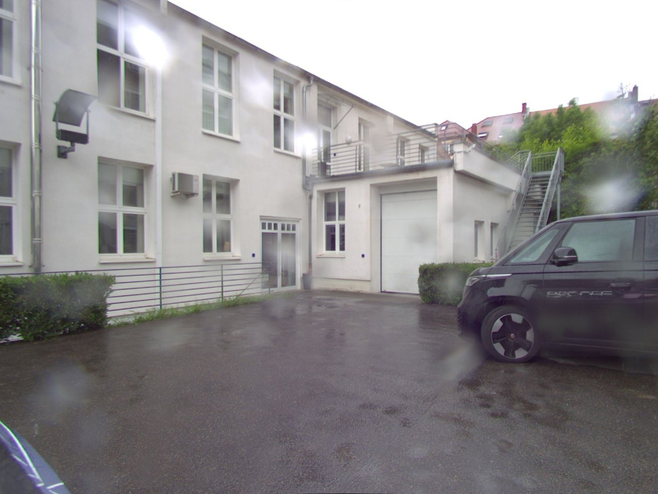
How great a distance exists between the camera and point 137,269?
10534mm

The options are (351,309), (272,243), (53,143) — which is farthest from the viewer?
(272,243)

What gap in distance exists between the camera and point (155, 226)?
10840 mm

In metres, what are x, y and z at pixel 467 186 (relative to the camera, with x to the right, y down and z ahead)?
(4.41, -1.87, 12.86)

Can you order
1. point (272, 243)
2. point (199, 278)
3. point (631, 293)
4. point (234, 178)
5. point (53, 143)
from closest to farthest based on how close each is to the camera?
point (631, 293) → point (53, 143) → point (199, 278) → point (234, 178) → point (272, 243)

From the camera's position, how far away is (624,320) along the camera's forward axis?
4.53m

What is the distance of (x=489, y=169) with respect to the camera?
1376 cm

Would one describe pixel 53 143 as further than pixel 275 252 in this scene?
No

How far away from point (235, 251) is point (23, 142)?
5.98m

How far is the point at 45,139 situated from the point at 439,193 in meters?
9.89

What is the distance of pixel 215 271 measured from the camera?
1234 centimetres

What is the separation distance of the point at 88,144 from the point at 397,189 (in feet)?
29.1

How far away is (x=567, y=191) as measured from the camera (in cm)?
1973

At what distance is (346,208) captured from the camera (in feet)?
47.2

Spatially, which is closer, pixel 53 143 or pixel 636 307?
pixel 636 307

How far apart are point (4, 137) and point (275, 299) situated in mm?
6793

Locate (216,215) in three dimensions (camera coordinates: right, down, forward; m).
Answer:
(-3.46, -0.95, 12.80)

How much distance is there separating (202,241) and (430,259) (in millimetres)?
7065

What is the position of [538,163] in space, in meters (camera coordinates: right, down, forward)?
(10.53, -4.08, 20.17)

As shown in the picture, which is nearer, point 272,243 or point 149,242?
point 149,242

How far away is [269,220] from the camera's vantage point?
14.2 m

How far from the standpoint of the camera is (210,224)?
12.6 meters

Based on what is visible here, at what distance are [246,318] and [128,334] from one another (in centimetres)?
357
